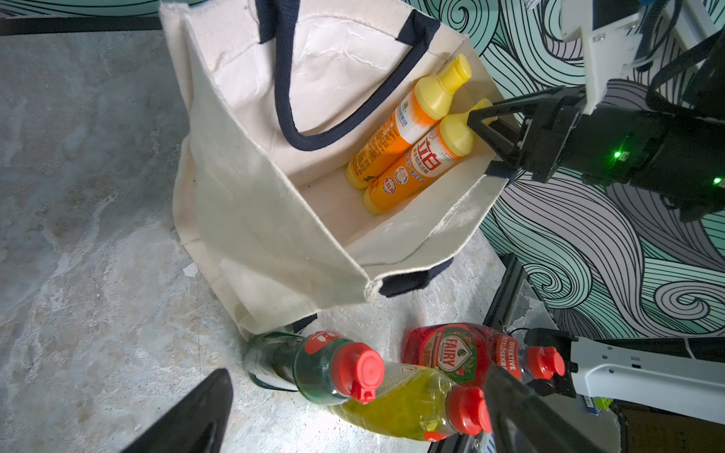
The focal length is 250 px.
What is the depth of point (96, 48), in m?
0.319
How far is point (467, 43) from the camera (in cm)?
29.7
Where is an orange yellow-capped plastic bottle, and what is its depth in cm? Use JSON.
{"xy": [424, 106], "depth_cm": 32.4}
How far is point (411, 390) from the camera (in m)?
0.235
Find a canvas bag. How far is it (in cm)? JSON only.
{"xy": [245, 191], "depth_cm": 14.2}
